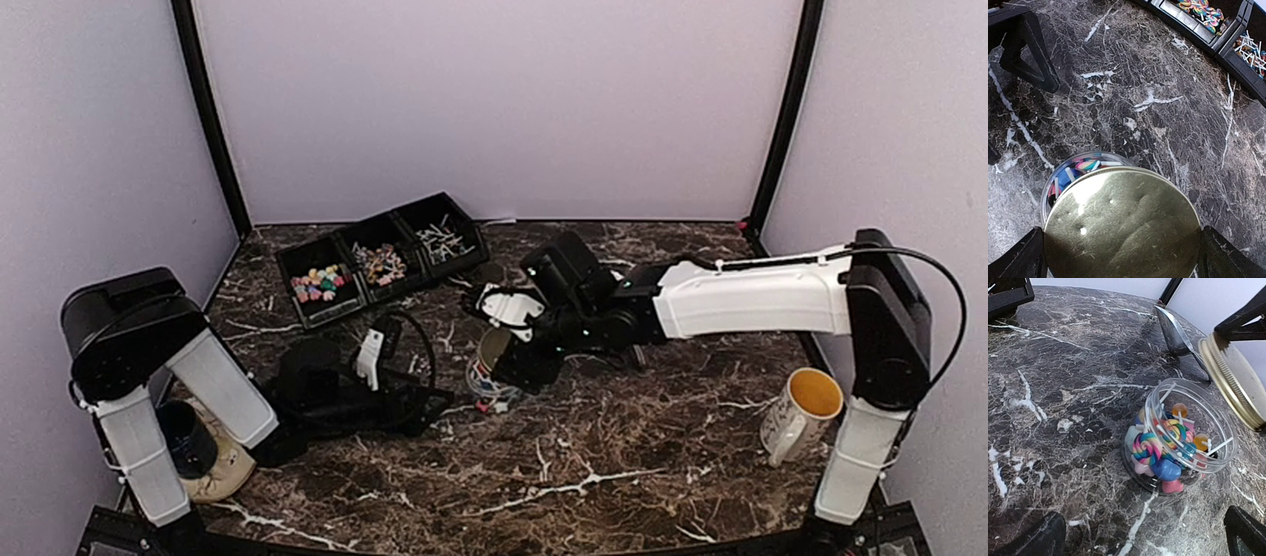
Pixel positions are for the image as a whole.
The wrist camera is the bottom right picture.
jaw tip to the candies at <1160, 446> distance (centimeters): 5.8
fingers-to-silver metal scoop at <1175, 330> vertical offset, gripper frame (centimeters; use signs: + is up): 9.6
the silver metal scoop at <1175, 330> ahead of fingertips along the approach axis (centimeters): 29.3
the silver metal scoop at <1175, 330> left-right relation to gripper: right
